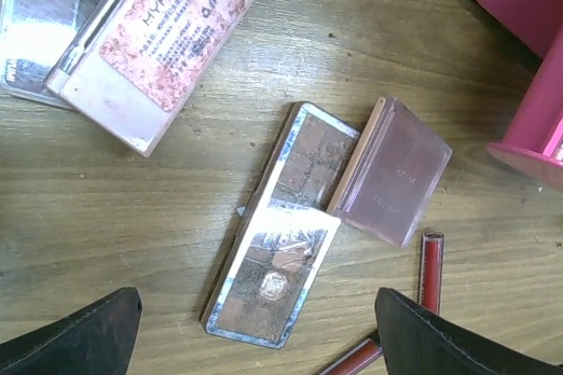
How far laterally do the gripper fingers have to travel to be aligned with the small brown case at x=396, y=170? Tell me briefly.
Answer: Estimate: 3 inches to the right.
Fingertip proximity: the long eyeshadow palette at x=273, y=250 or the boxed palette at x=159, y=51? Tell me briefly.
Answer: Closer one's the long eyeshadow palette.
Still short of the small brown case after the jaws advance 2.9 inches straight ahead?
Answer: Yes.
